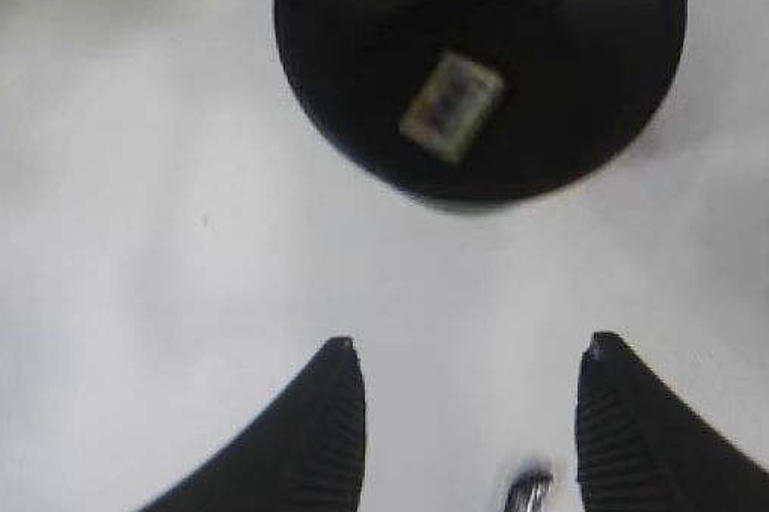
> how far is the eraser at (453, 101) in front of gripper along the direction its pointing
13.3 cm.
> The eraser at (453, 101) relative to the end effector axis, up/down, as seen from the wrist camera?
Up by 0.4 cm.
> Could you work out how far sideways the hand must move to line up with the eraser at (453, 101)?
Left by 0.2 cm.
